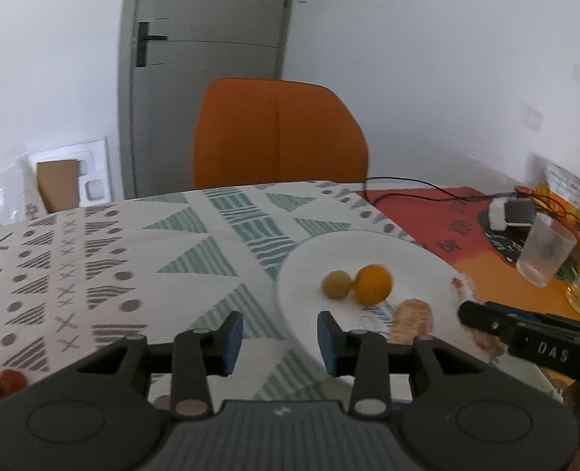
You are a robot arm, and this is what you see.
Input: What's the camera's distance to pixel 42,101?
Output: 100.3 centimetres
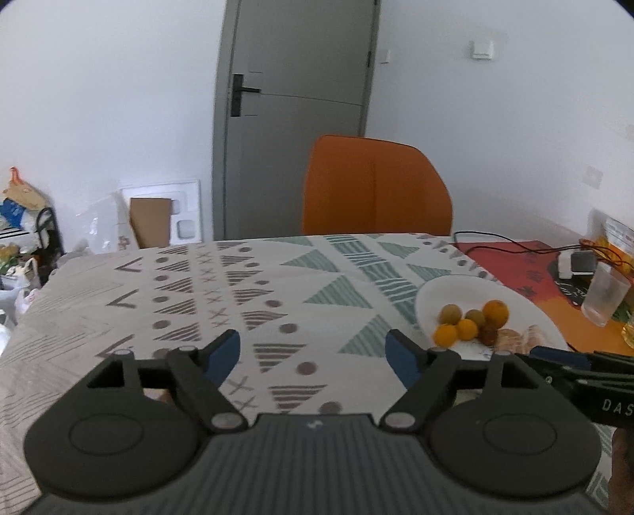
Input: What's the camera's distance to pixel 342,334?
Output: 29.4 centimetres
